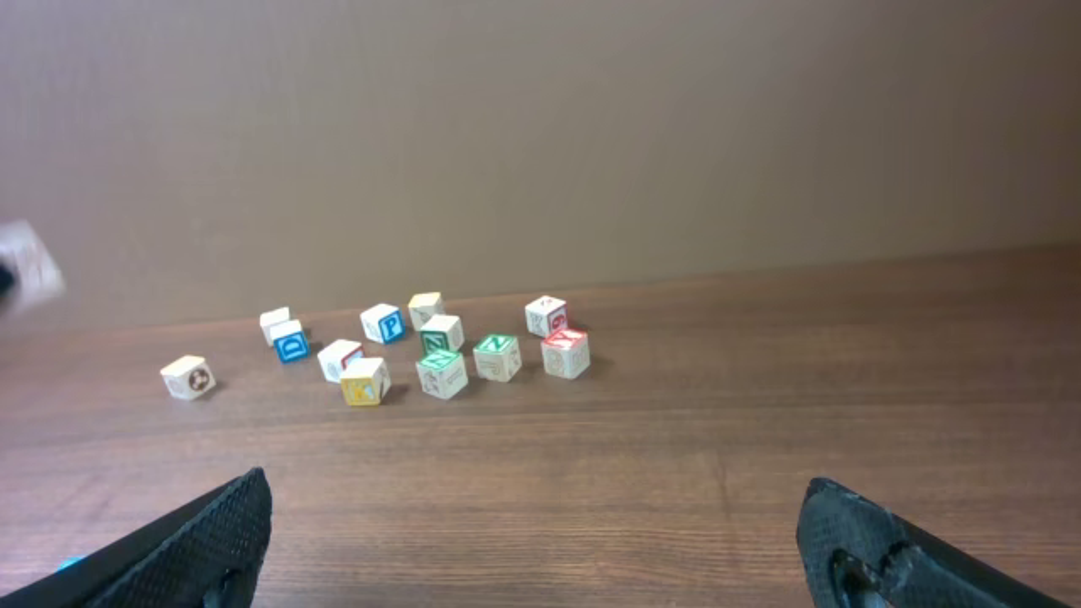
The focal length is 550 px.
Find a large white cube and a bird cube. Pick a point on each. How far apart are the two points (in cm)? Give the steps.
Large white cube: pixel (564, 347), depth: about 46.0 cm
Bird cube: pixel (190, 379), depth: about 52.1 cm
Gap in the image plane: about 35.7 cm
Depth gap = 52.1 - 46.0 = 6.1 cm
Distance = sqrt(gap in the image plane^2 + depth gap^2) = sqrt(35.7^2 + 6.1^2) = 36.2 cm
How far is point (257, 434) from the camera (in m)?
0.46
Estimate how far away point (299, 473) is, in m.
0.40
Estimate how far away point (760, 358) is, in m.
0.45
